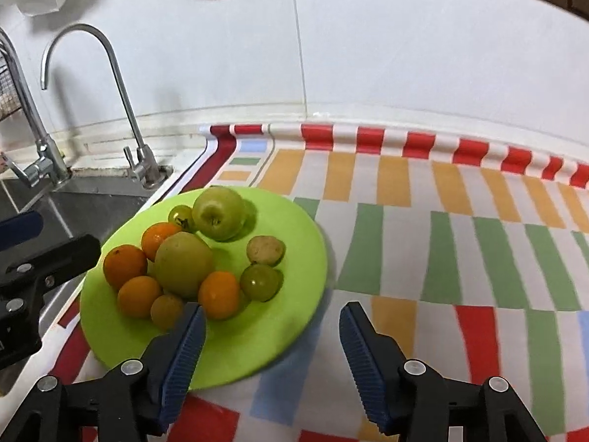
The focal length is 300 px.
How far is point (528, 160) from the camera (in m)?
0.295
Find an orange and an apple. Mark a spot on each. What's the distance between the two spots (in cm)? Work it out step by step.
Orange: pixel (124, 262), depth ≈ 23.2 cm
Apple: pixel (220, 208), depth ≈ 26.2 cm
Difference across the image ≈ 9.0 cm
Depth difference = 26.2 − 23.2 = 3.0 cm
Distance = √(difference across the image² + depth difference²) = √(9.0² + 3.0²) = 9.5 cm
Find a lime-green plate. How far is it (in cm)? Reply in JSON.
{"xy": [239, 344], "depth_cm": 19.3}
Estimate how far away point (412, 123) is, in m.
0.353
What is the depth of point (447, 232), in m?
0.260
